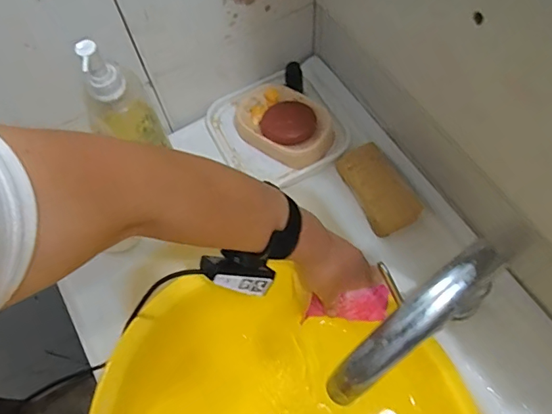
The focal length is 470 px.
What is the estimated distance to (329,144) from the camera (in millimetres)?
622

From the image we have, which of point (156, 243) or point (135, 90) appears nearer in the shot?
point (135, 90)

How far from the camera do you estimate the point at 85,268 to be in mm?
590

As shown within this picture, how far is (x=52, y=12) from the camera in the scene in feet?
1.501

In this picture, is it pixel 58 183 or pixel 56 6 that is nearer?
pixel 58 183

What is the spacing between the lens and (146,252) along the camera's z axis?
61.5cm

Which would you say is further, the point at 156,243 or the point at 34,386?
the point at 34,386

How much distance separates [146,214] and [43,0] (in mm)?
286

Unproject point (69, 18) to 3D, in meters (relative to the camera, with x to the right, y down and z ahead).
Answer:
(-0.211, -0.192, 0.475)

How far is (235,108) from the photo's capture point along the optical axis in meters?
0.670

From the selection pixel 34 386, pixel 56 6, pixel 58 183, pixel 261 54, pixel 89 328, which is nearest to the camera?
pixel 58 183

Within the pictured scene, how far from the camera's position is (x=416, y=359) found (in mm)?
543

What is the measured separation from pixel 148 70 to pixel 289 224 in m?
0.299

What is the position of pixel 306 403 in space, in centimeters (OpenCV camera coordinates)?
(3.7, 23.4, 55.8)

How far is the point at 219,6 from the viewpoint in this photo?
21.93 inches

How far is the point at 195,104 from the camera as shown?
662 millimetres

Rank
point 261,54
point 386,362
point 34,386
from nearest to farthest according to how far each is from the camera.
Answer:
point 386,362, point 261,54, point 34,386

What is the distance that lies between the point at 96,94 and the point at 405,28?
38.9 centimetres

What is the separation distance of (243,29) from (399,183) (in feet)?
0.924

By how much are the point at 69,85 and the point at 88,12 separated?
9.2 centimetres

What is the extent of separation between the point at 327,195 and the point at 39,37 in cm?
39.0

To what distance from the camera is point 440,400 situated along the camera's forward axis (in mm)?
516

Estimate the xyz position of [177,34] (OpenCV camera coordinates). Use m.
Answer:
(-0.119, -0.208, 0.564)
